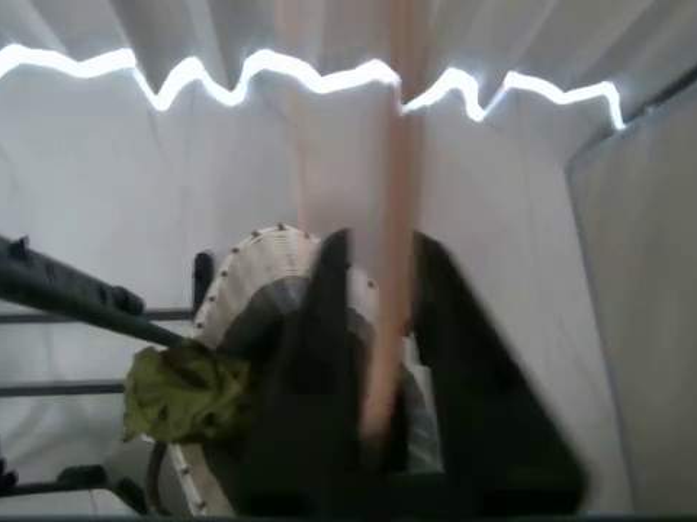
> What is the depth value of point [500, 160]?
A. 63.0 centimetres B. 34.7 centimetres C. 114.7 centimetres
C.
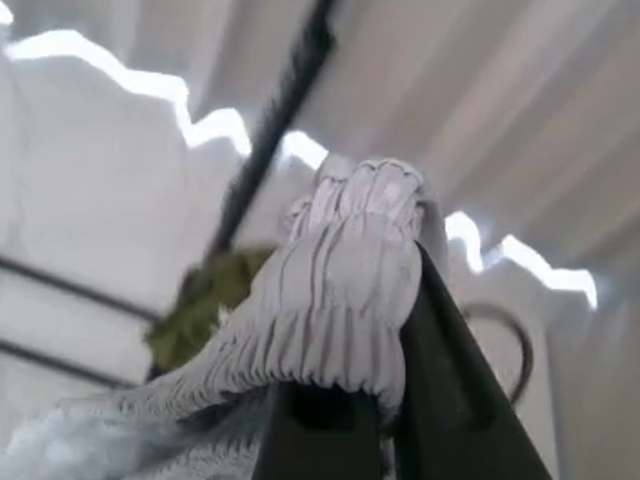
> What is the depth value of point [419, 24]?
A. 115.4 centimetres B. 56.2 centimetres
A.
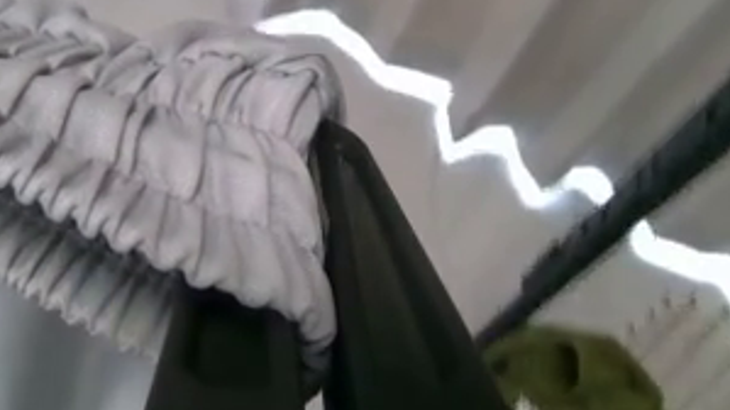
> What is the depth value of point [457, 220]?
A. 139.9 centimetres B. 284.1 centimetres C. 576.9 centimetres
A.
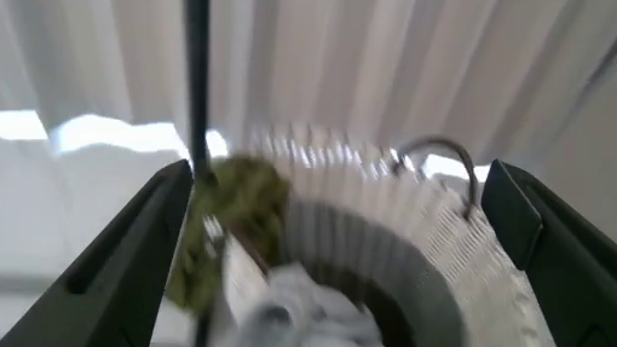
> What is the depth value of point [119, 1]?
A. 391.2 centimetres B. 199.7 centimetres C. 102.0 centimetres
C.
